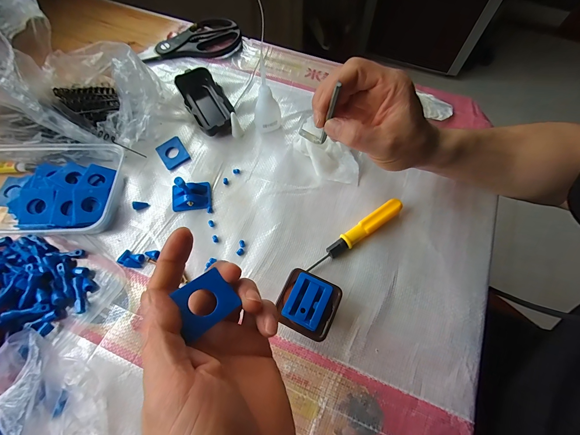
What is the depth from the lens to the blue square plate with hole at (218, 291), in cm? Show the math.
Edges: (181, 335), (236, 293)
Real size across the view ~ 4.5 cm
Size in pixels = sqrt((236 - 181)**2 + (335 - 293)**2) = 69 px
Focal length ~ 280 px
Depth = focal length * real size / size in pixels = 280 * 4.5 / 69 = 18.3 cm
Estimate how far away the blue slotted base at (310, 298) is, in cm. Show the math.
Edges: (318, 279), (297, 324)
Real size across the view ~ 4.7 cm
Size in pixels = sqrt((318 - 297)**2 + (324 - 279)**2) = 50 px
Depth = focal length * real size / size in pixels = 280 * 4.7 / 50 = 26.3 cm
